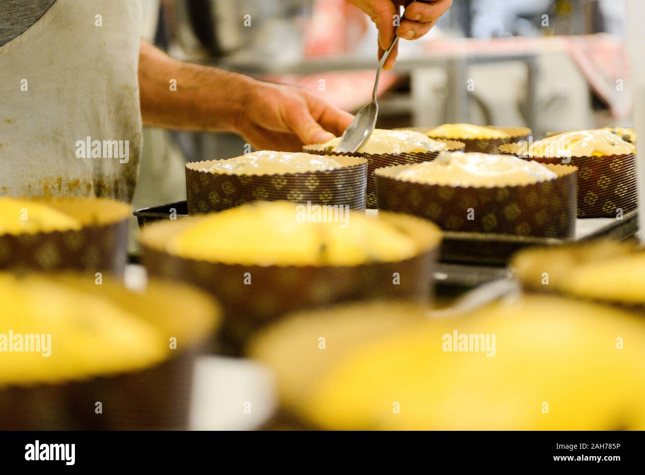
> Determine whether the patterned paper mold located at column 290, row 279 is located at a distance greater than 60 in from the camera.
Nope
> At what distance from the camera does the point at column 134, row 336 appear? (in inches)
26.9 in
> Give me the direct distance from the point at column 243, row 382 to the patterned paper mold located at column 290, row 279. (in inches)
3.6 in
> Check which of the point at column 67, row 205 and the point at column 325, row 406 is farther from the camera.
The point at column 67, row 205
